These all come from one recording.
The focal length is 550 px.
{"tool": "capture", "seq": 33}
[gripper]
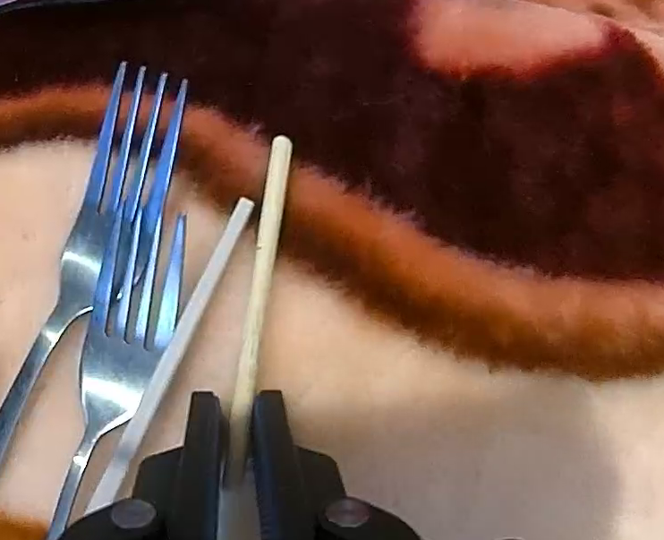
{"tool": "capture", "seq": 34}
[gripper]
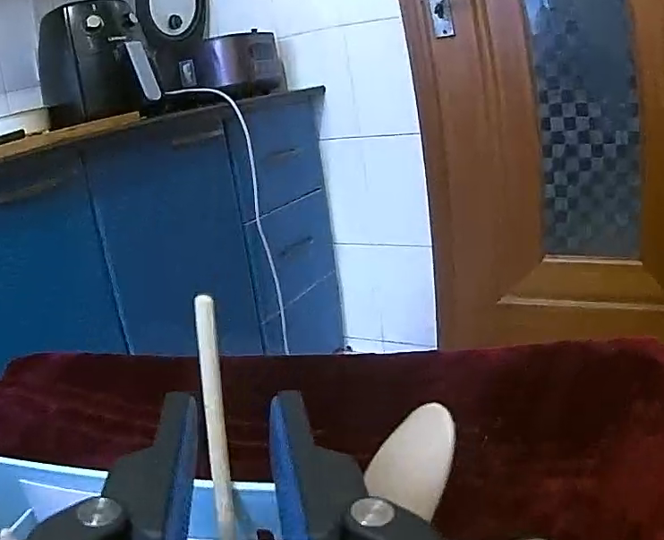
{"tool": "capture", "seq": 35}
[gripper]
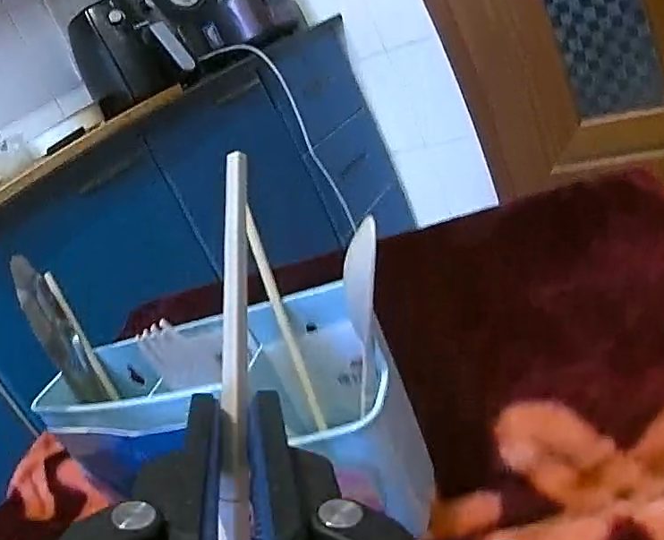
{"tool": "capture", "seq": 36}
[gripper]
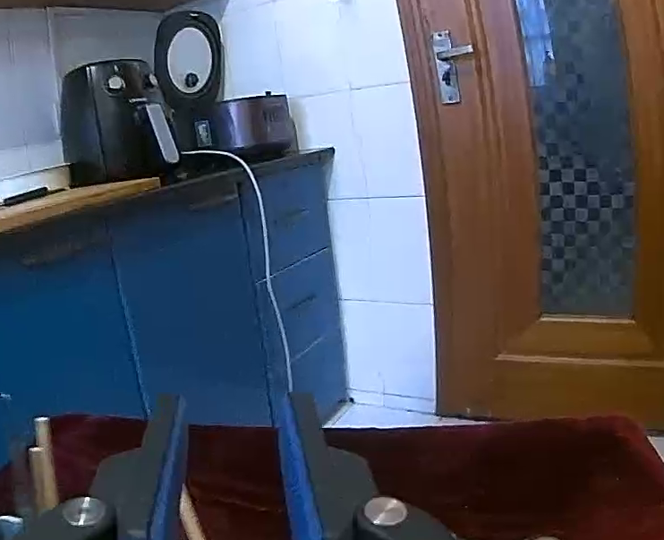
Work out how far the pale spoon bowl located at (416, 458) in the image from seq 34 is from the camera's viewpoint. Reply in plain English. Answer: 0.112 metres.
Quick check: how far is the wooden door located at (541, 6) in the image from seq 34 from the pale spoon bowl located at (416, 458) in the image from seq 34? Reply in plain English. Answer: The distance is about 1.250 metres.
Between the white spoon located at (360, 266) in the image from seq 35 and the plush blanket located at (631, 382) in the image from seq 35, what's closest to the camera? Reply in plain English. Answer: The white spoon, it seems.
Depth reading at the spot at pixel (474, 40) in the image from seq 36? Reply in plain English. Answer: Looks like 1.219 metres.
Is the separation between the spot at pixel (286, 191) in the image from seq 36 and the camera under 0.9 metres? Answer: No
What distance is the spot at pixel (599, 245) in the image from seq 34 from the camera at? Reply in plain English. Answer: I'd say 1.228 metres.
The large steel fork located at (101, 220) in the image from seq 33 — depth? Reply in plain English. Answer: Its depth is about 0.136 metres.
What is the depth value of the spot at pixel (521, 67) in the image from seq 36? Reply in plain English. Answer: Roughly 1.195 metres from the viewpoint.
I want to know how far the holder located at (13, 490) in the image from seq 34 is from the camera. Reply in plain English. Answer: 0.162 metres from the camera.
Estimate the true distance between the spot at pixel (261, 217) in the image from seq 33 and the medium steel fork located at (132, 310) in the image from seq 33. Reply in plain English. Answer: Roughly 0.039 metres in a straight line.
